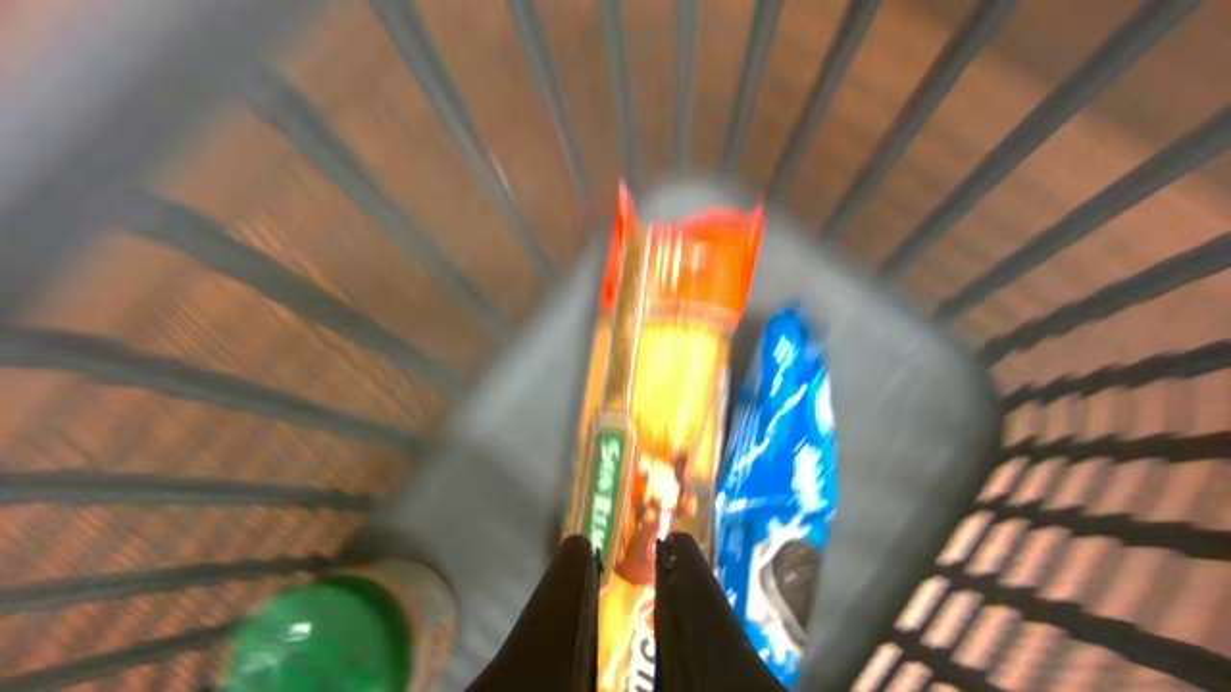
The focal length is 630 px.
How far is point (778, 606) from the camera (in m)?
0.274
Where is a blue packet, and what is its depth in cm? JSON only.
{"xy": [776, 500], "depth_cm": 28.4}
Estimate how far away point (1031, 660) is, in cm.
21.4
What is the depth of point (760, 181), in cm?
32.5
